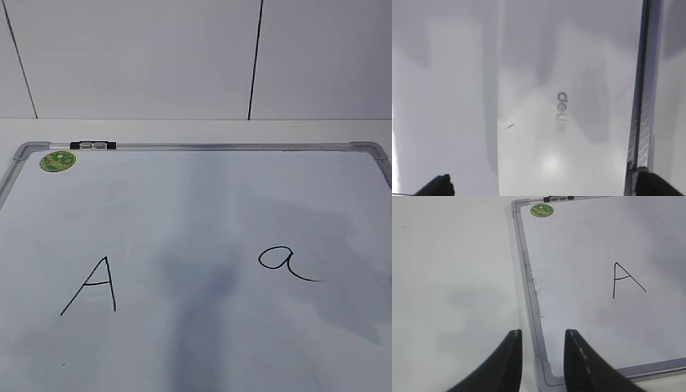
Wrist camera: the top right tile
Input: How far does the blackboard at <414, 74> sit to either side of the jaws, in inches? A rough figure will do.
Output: left 3
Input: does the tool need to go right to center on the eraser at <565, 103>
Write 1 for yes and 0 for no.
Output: 1
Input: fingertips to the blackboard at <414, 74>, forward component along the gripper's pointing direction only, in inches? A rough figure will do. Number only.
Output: 4
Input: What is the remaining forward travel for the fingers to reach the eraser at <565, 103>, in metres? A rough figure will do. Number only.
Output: 0.04
